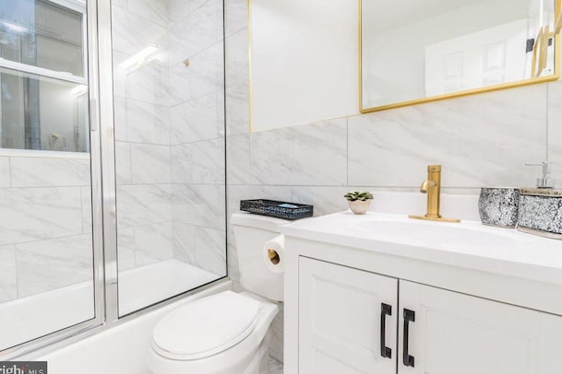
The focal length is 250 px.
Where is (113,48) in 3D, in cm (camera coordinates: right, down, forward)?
(-108, -89, 162)

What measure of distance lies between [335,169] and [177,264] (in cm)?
150

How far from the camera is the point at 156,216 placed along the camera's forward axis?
2.03m

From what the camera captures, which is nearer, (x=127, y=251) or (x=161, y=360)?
(x=161, y=360)

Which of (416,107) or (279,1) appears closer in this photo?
(416,107)

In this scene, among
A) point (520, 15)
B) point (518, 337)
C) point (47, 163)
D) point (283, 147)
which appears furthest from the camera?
point (47, 163)

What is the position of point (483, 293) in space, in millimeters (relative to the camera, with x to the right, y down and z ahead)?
(376, 199, 478)

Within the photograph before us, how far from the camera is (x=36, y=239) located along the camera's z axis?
1552mm

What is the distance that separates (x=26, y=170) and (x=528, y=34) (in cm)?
242

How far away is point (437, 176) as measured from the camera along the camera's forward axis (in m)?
0.87

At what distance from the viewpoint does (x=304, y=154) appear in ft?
4.12

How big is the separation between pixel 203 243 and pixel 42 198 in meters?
1.02

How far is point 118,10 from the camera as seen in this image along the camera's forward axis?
1.74 metres

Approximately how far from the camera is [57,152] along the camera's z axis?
160cm

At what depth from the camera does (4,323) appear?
4.32ft

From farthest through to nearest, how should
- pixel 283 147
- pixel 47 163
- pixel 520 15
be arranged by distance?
pixel 47 163 > pixel 283 147 > pixel 520 15

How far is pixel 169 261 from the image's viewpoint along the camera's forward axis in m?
2.03

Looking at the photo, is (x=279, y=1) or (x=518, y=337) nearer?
(x=518, y=337)

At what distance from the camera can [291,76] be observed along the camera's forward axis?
4.31 ft

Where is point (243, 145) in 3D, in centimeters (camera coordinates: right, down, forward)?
(-23, -26, 155)

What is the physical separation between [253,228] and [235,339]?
0.46 metres

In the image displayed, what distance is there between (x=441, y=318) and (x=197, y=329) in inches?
31.6

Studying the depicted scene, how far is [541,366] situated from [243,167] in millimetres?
1374
